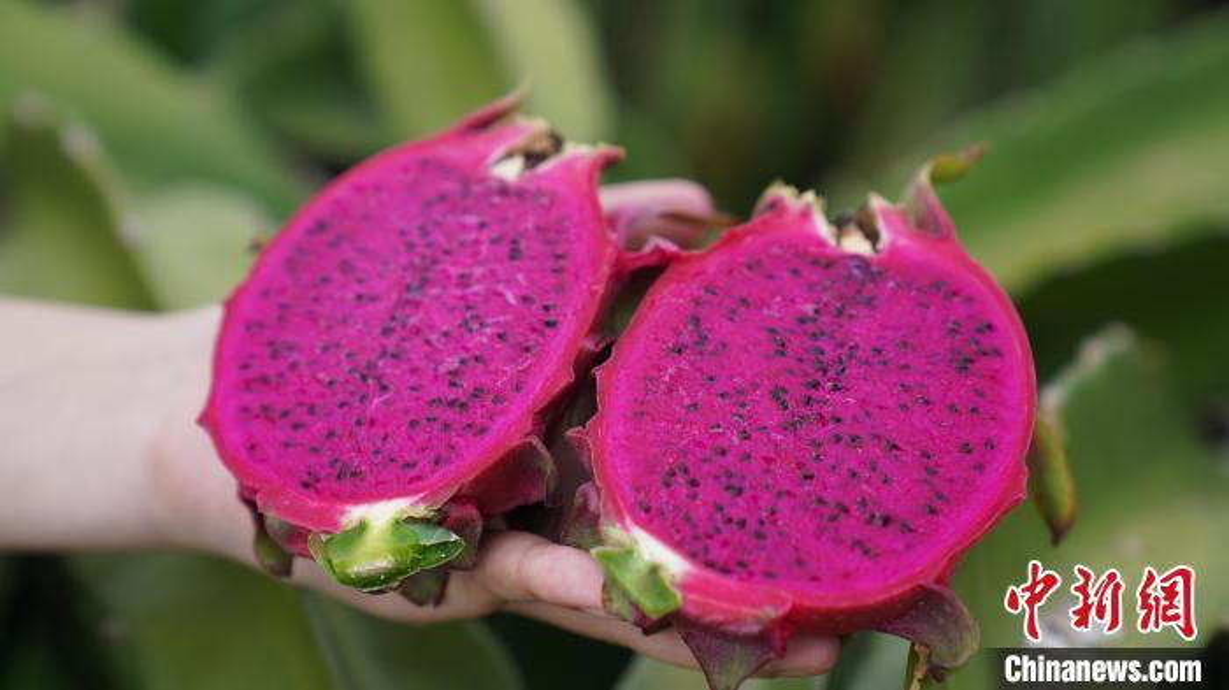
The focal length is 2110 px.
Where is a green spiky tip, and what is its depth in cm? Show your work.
Pixel: (383, 552)
Endpoints: (316, 559), (464, 543)
Size in pixels = sqrt((464 - 316)^2 + (559 - 543)^2) = 149 px
Physical size: about 3.1 cm
Depth = focal length * physical size / size in pixels = 2110 * 3.1 / 149 = 43.9 cm
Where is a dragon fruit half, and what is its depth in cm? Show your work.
Pixel: (416, 346)
Endpoints: (276, 564), (553, 132)
Size in pixels = sqrt((553 - 276)^2 + (564 - 132)^2) = 513 px
Physical size: about 12.0 cm
Depth = focal length * physical size / size in pixels = 2110 * 12.0 / 513 = 49.4 cm
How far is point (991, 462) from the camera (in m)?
0.458
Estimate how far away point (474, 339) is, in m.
0.487
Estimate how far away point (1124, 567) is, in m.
0.553
